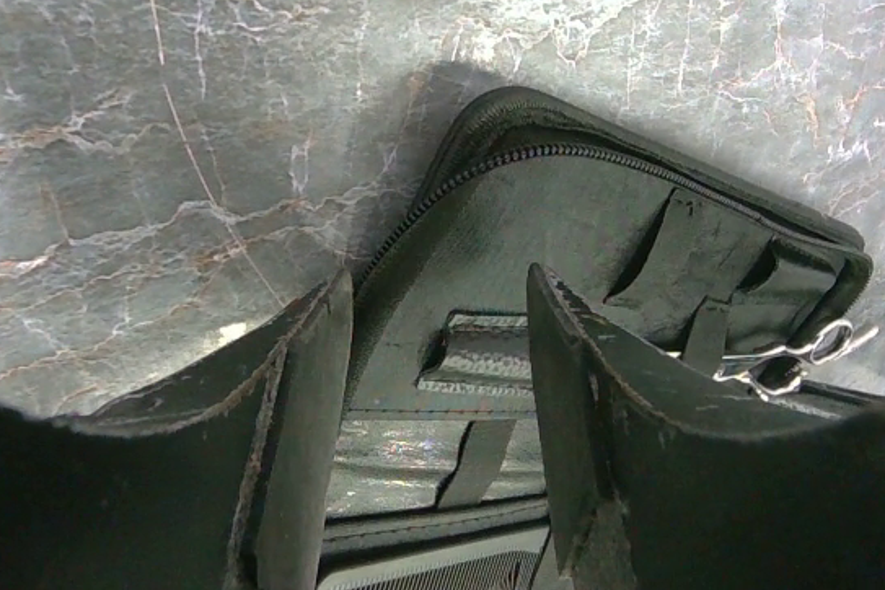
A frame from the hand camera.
the scissors offset from the fingertips along pointing direction (centimeters): 3.5
left/right shift for the scissors (centimeters): 14.0 to the right
